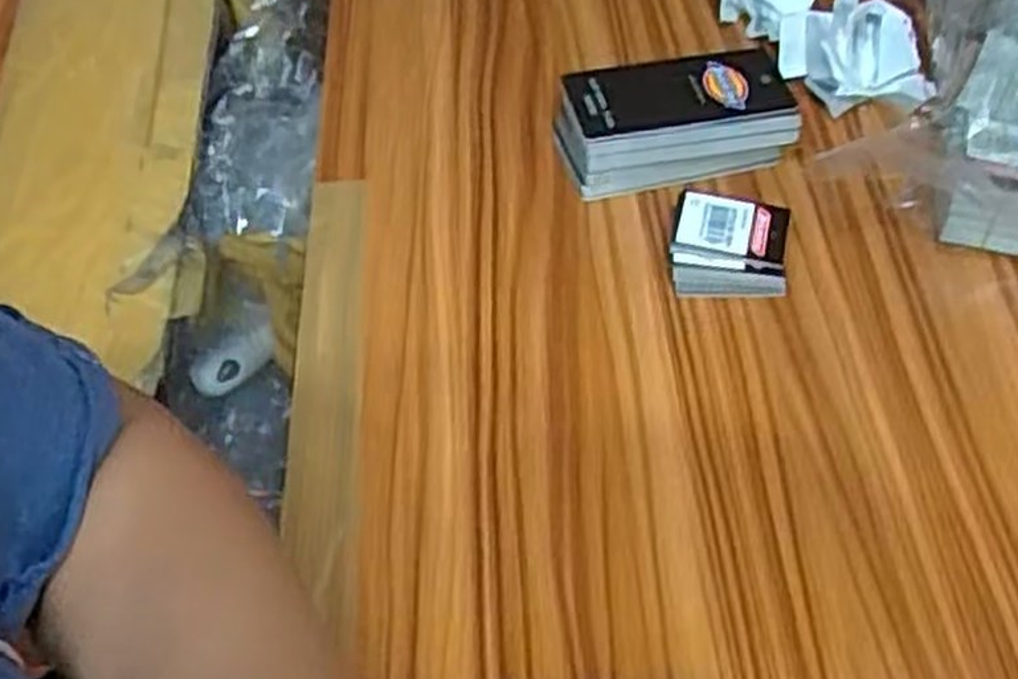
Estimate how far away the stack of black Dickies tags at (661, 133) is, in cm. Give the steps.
Endpoints: (554, 141), (795, 96)
Actual size ~ 12.2 cm
Size in the image = sqrt((795 - 554)**2 + (141 - 96)**2) = 245 px
Focal length ~ 1020 px
Depth = focal length * actual size / size in the image = 1020 * 12.2 / 245 = 50.8 cm
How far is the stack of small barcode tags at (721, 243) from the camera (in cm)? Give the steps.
Endpoints: (668, 245), (786, 244)
Actual size ~ 5.5 cm
Size in the image = sqrt((786 - 668)**2 + (245 - 244)**2) = 118 px
Depth = focal length * actual size / size in the image = 1020 * 5.5 / 118 = 47.5 cm
